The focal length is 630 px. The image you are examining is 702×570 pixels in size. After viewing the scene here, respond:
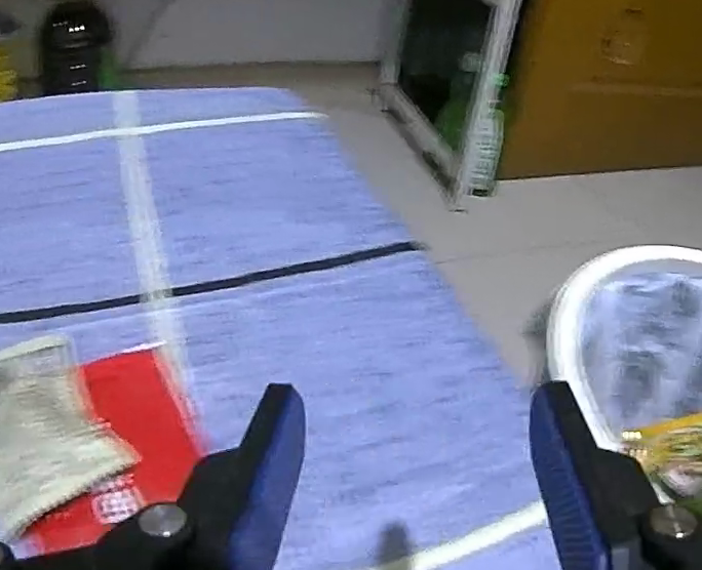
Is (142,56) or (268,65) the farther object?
(268,65)

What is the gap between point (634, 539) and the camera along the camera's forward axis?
0.07 m

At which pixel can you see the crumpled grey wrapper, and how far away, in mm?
[39,434], 196 mm

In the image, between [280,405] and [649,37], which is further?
[649,37]

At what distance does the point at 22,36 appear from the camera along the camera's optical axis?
3.240 feet

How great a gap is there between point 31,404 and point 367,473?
125 mm

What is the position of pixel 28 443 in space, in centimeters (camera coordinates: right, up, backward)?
(-11.2, -5.6, -19.3)

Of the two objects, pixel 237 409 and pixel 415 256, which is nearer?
pixel 237 409

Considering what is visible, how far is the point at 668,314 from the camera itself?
16.03 inches

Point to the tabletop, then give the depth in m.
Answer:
(321, 249), 0.320 m

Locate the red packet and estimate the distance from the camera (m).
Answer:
[137, 403], 0.232 m

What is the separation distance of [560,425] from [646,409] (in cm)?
40.2

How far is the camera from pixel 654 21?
3.539ft

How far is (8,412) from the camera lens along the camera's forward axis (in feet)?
0.67

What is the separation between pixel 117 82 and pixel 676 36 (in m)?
1.15

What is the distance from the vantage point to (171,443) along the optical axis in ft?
0.73

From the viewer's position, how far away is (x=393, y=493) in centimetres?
22.0

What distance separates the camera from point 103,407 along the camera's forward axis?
227mm

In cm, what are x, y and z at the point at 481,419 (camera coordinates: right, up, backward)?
(5.2, -5.5, -24.9)

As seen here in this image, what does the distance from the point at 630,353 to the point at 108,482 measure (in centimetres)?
36.5
